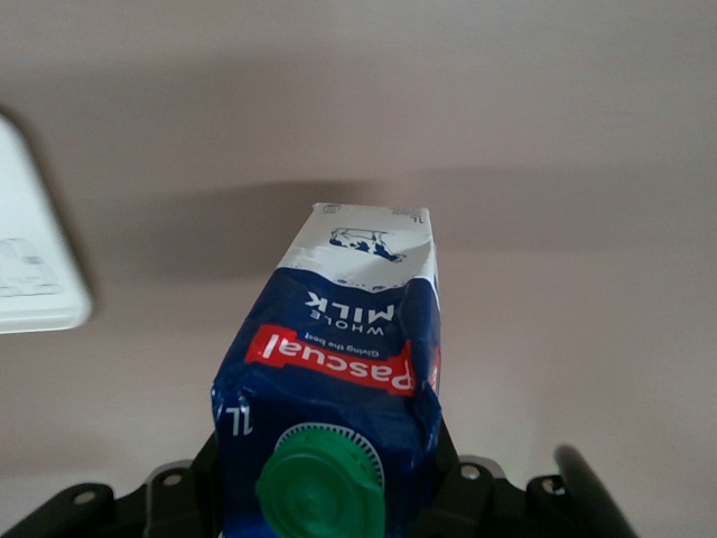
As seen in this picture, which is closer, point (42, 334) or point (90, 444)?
point (42, 334)

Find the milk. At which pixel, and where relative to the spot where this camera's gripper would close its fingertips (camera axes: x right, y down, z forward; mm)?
(342, 380), offset (5, -27, -33)

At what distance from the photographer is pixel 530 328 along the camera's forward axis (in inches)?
18.78

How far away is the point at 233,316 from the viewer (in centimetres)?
45.4

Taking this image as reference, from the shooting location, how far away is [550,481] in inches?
4.11

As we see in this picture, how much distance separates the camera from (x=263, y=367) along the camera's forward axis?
129 millimetres

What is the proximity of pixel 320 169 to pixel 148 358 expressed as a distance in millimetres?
290

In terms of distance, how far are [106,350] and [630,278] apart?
564 mm

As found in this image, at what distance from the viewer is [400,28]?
0.327 m

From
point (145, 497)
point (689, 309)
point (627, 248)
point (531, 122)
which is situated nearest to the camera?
point (145, 497)

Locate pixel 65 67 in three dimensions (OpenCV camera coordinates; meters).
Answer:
(-0.228, -0.157, 0.331)

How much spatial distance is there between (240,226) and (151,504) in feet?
1.058

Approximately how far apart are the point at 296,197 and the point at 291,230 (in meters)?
0.033

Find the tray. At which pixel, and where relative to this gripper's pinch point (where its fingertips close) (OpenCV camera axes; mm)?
[27,279], offset (-313, -51, 252)

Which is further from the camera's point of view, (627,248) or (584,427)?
(584,427)

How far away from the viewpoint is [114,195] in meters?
0.383

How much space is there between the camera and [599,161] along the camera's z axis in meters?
0.385

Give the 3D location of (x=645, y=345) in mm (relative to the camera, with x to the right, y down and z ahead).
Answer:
(329, 87, 496)

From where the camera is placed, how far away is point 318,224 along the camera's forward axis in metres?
0.252
